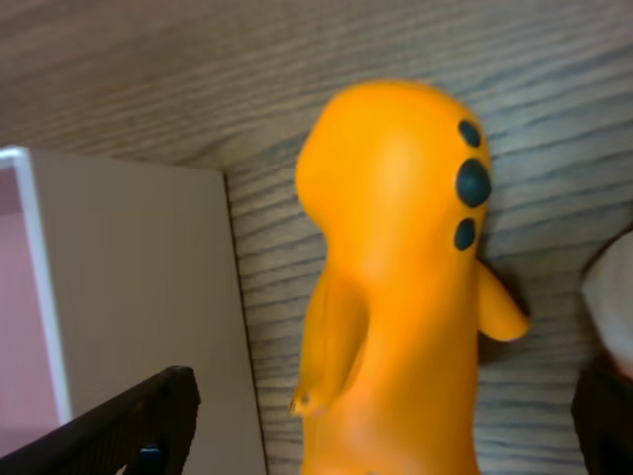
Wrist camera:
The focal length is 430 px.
Relative to the jaws and in their own frame, the orange toy seen at (396,162) is 0.5 cm right, 4.0 cm up and 4.4 cm forward.
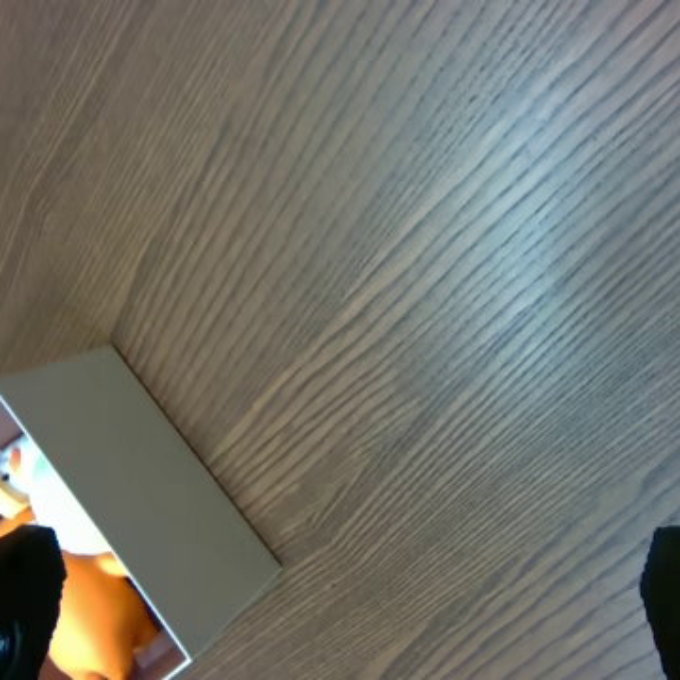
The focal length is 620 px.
Relative to the jaws and in their own frame, the orange toy seen at (104,626) is 16.1 cm left, 27.3 cm down and 21.7 cm forward.
